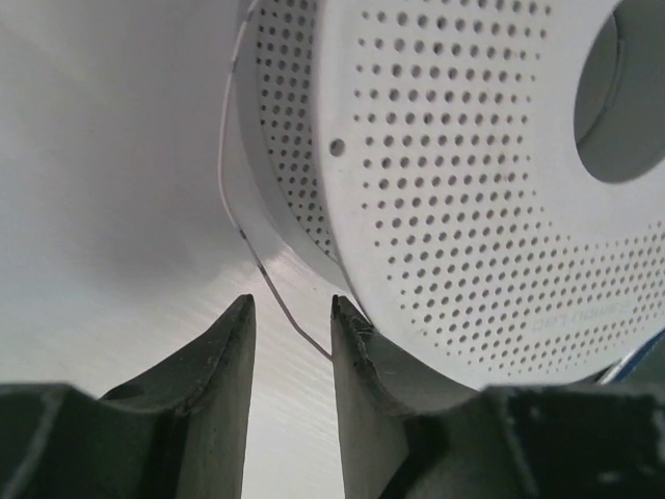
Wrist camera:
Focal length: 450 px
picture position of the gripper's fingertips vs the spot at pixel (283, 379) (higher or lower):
higher
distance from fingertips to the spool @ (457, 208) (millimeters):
64
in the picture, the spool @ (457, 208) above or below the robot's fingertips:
above
